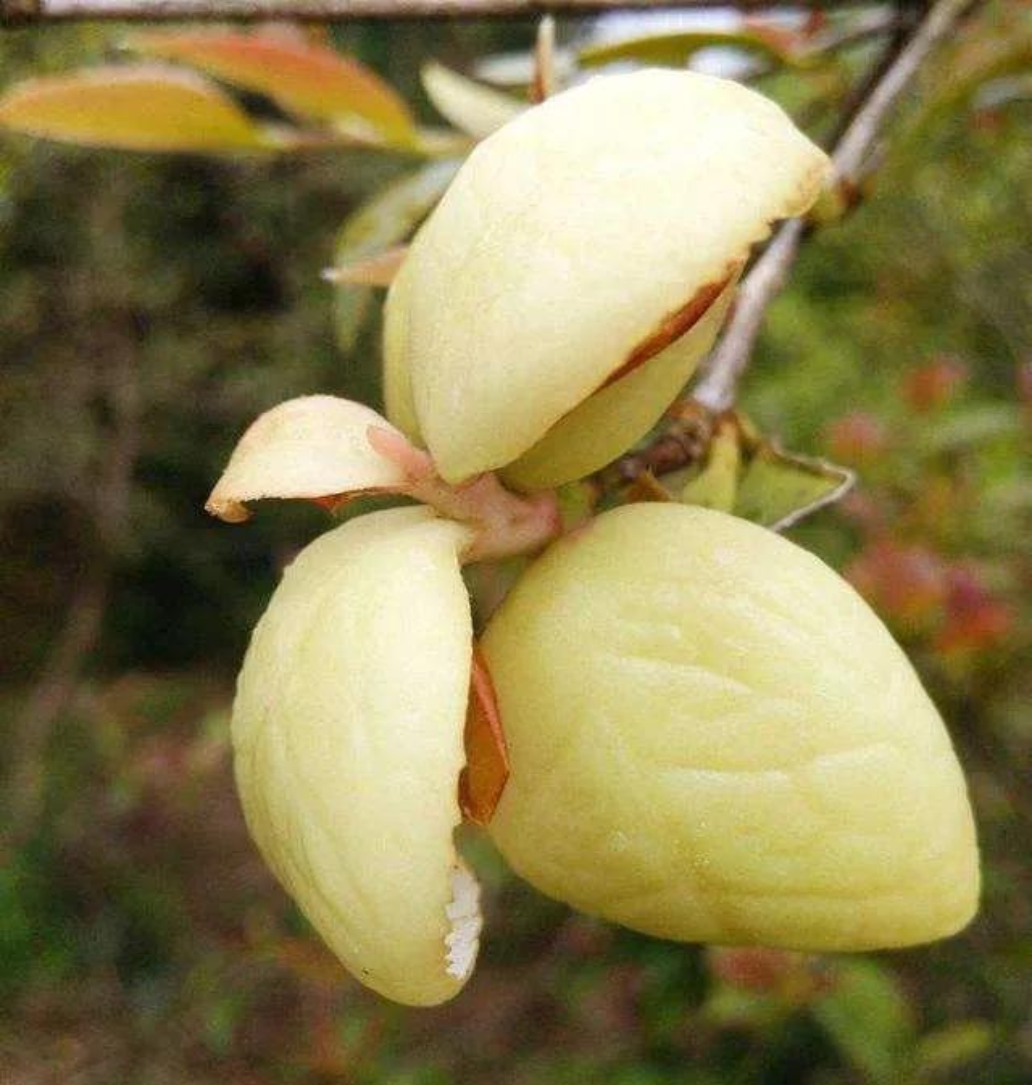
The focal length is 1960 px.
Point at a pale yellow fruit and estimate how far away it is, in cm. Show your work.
Pixel: (368, 750)
Opposite edges: (353, 523), (382, 992)
Span in pixels = sqrt((382 - 353)**2 + (992 - 523)**2) = 470 px
Real span ~ 5.0 cm
Distance from the camera = focal length * real span / span in pixels = 1960 * 5.0 / 470 = 20.9 cm
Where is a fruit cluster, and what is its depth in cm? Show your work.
Pixel: (615, 632)
Opposite edges: (531, 110), (621, 922)
Span in pixels = sqrt((621 - 531)**2 + (922 - 110)**2) = 817 px
Real span ~ 9.1 cm
Distance from the camera = focal length * real span / span in pixels = 1960 * 9.1 / 817 = 21.8 cm
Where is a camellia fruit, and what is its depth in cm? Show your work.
Pixel: (724, 742)
Opposite edges: (516, 592), (966, 921)
Span in pixels = sqrt((966 - 516)**2 + (921 - 592)**2) = 557 px
Real span ~ 6.3 cm
Distance from the camera = focal length * real span / span in pixels = 1960 * 6.3 / 557 = 22.2 cm
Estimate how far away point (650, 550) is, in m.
0.226
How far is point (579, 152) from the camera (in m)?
0.210
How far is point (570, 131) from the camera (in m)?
0.212
